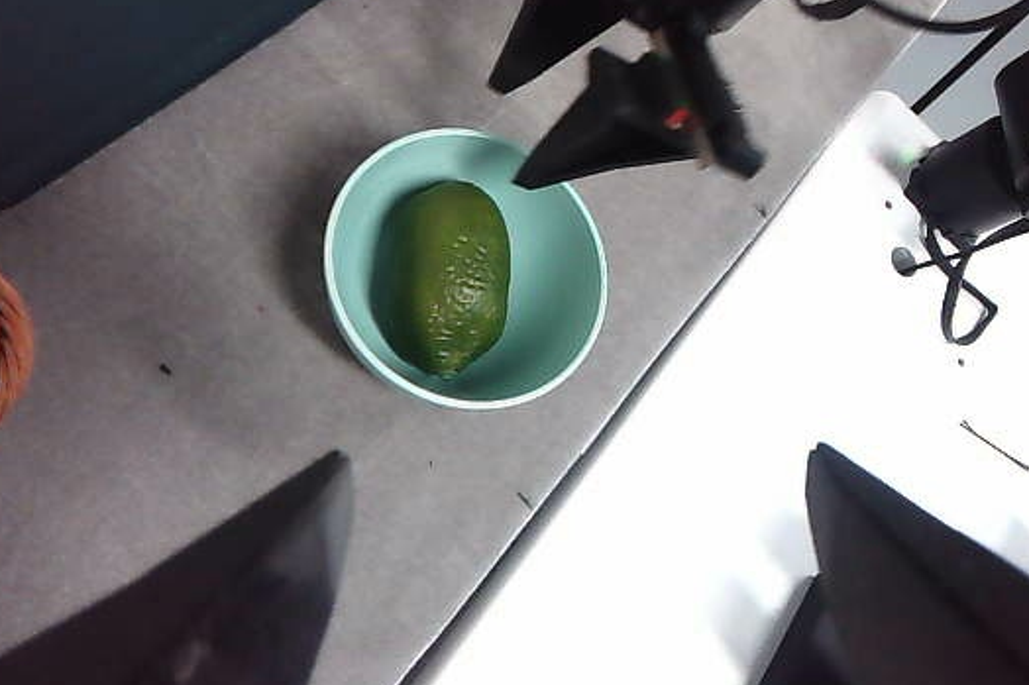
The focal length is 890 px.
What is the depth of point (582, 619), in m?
0.39
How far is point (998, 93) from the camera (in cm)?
49.6
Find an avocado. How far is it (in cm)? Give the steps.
Location: (452, 275)
Edge pixels: (441, 181), (441, 377)
Size in the image = 377 − 181 = 196 px
Physical size ≈ 8.4 cm
Depth = focal length × physical size ÷ size in the image = 890 × 8.4 ÷ 196 = 38.1 cm
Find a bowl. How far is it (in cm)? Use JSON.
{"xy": [558, 246], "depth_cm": 40.8}
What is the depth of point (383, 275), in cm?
38.1
